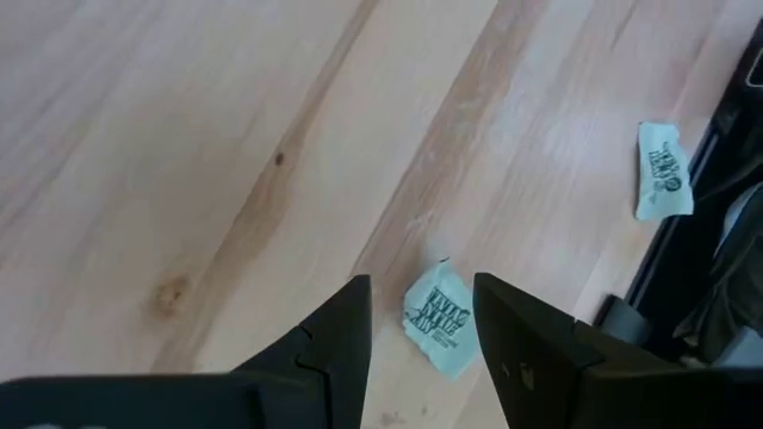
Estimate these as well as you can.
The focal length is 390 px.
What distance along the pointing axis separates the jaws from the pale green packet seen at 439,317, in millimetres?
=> About 51 mm.
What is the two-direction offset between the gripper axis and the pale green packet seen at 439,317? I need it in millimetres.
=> 14 mm right and 46 mm down.
